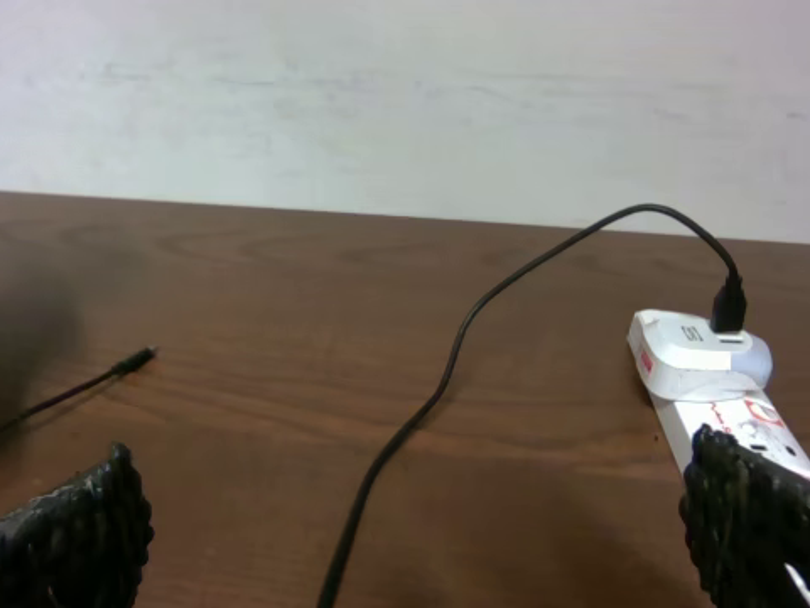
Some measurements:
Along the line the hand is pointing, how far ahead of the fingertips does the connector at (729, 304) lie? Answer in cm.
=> 21.9 centimetres.
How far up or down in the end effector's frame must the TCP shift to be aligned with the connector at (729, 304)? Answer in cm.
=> Down: 6.3 centimetres.
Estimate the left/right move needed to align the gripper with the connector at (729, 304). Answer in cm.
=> Right: 19.0 centimetres.
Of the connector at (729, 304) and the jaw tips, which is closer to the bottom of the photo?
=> The jaw tips.
